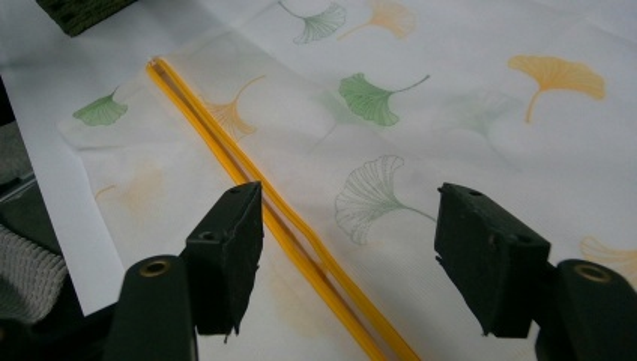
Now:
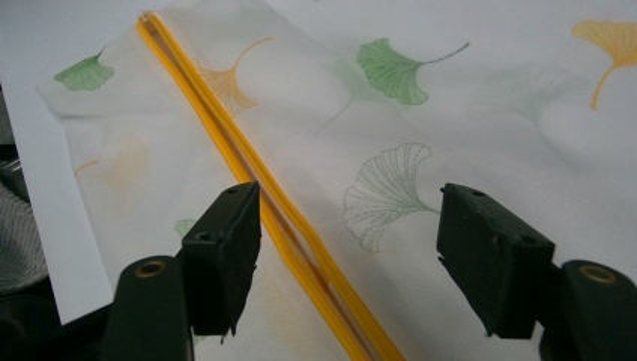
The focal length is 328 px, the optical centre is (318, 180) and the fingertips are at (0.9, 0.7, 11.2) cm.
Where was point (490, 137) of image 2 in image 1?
[450, 148]
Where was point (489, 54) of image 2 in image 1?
[445, 83]
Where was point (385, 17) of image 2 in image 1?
[360, 56]
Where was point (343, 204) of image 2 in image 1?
[335, 207]
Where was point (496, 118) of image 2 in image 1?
[454, 133]
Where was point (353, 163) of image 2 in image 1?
[341, 174]
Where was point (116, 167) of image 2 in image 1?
[133, 190]
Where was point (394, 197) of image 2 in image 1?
[376, 200]
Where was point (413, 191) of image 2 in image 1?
[391, 194]
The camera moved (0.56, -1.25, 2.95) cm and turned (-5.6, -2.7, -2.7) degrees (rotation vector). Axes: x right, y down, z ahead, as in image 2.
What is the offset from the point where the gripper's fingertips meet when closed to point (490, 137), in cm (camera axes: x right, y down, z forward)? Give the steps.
Match in image 1: (450, 148)
Lens distortion: small
With the camera's turn undone = (450, 148) rotated by (5.6, 2.7, 2.7) degrees = (472, 121)
Parallax in x = 472 - 490 = -18 px
Pixels from centre = 472 - 318 = 154 px
Depth = (focal length * move right - pixels from centre * move ahead) / parallax = (328 * 0.56 - 154 * 2.95) / (-18) = (183.68 - 454.3) / (-18) = -270.62 / (-18) = 15.0 cm
Right of the camera = (x - centre x) * depth / focal length = (490 - 318) * 15.0 / 328 = 7.9 cm
Down from the camera = (y - centre y) * depth / focal length = (137 - 180) * 15.0 / 328 = -2.0 cm
From the fingertips = (right, down, depth) - fingertips = (7.9, -2.0, 15.0) - (0.9, 0.7, 11.2) = (7.0, -2.7, 3.8) cm
If I closed now, would that point be between the fingertips? no
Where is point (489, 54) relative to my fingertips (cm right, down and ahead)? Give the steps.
Match in image 1: (445, 83)
Lens distortion: small
With the camera's turn undone = (445, 83) rotated by (5.6, 2.7, 2.7) degrees = (473, 51)
Parallax in x = 473 - 489 = -16 px
Pixels from centre = 473 - 318 = 155 px
Depth = (focal length * move right - pixels from centre * move ahead) / parallax = (328 * 0.56 - 155 * 2.95) / (-16) = (183.68 - 457.25) / (-16) = -273.57 / (-16) = 17.1 cm
Right of the camera = (x - centre x) * depth / focal length = (489 - 318) * 17.1 / 328 = 8.9 cm
Down from the camera = (y - centre y) * depth / focal length = (54 - 180) * 17.1 / 328 = -6.6 cm
From the fingertips = (right, down, depth) - fingertips = (8.9, -6.6, 17.1) - (0.9, 0.7, 11.2) = (8.0, -7.3, 5.9) cm
If I closed now, would that point be between the fingertips? no
